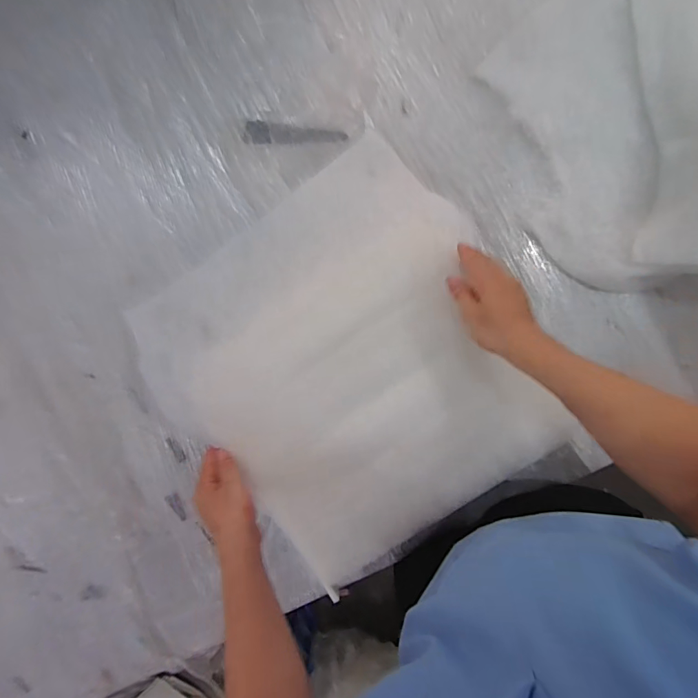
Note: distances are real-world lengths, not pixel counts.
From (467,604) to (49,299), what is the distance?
2.380ft

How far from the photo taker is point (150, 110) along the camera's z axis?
2.075 feet

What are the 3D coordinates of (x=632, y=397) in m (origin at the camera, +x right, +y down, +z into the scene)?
(0.275, 0.047, 0.401)

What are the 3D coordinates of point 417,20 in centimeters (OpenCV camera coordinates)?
(10.0, -48.1, 60.7)

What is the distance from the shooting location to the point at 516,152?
2.056 feet

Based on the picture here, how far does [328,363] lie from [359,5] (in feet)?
1.710

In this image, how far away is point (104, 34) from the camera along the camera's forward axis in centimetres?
62.2

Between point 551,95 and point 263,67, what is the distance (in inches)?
16.69

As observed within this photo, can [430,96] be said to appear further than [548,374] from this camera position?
Yes

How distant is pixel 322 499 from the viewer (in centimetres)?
63.2

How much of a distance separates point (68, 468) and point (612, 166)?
0.984 metres

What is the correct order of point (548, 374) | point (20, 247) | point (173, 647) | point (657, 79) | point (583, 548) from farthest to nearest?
point (173, 647) → point (20, 247) → point (657, 79) → point (548, 374) → point (583, 548)

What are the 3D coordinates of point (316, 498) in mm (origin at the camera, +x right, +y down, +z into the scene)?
(-49, 229, 632)

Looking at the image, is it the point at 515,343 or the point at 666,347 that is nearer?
the point at 515,343

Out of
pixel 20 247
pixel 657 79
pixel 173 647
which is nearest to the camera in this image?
pixel 657 79

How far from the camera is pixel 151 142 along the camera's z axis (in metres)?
0.639

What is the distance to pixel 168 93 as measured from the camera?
0.629 meters

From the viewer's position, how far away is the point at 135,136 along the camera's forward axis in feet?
2.089

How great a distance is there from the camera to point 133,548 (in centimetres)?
72.3

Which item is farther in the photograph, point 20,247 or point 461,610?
point 20,247

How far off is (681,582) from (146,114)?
80.7cm

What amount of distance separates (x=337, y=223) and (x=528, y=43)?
14.82 inches

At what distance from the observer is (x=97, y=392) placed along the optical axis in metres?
0.687
